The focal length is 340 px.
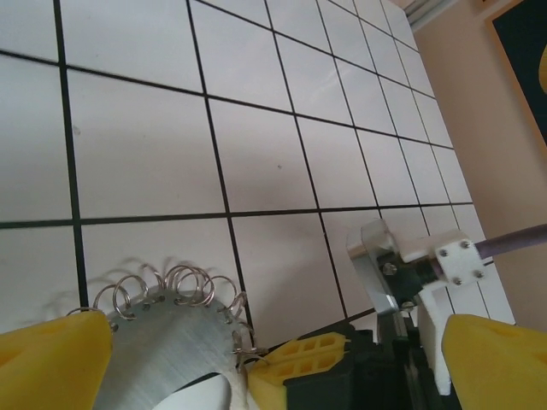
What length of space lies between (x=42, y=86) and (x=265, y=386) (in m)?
0.215

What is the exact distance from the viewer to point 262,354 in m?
0.231

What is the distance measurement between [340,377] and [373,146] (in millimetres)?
309

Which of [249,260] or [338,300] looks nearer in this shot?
[249,260]

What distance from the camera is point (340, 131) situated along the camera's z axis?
379 mm

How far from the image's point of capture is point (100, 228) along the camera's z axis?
7.54 inches

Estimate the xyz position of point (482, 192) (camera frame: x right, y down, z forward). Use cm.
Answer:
(39.6, -2.7, 63.0)

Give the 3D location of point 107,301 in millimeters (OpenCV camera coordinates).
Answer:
(-89, 51, 182)

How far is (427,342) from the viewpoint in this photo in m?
0.161

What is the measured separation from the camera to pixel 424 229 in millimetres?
433

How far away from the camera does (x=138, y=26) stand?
0.250 meters

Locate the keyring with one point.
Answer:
(131, 296)

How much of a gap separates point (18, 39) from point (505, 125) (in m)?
0.701

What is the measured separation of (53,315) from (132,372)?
0.163 feet

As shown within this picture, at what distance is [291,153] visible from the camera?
315mm

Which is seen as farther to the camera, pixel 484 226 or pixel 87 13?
pixel 484 226

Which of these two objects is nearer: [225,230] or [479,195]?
[225,230]

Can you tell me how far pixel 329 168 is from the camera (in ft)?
1.132
